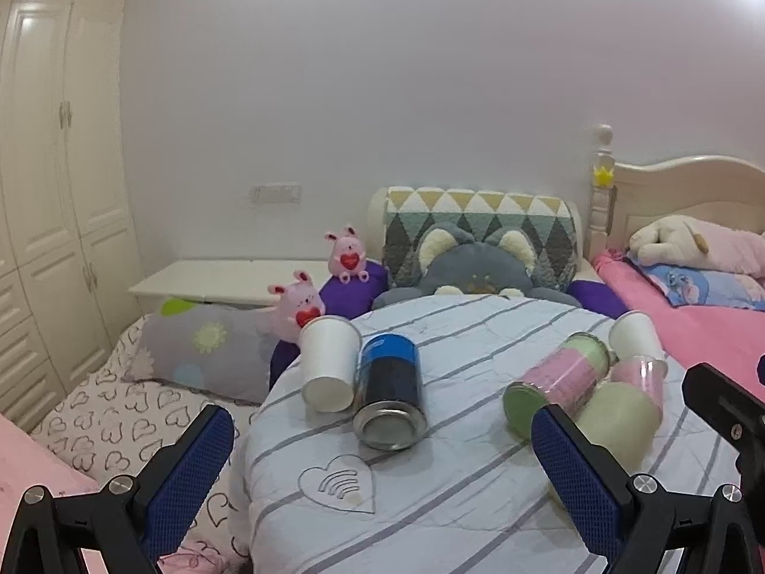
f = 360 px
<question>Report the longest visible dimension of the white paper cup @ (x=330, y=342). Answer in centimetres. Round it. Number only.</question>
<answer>11</answer>
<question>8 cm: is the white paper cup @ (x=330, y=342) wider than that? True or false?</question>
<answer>False.</answer>
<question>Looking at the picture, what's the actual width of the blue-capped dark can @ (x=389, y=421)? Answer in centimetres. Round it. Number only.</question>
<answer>6</answer>
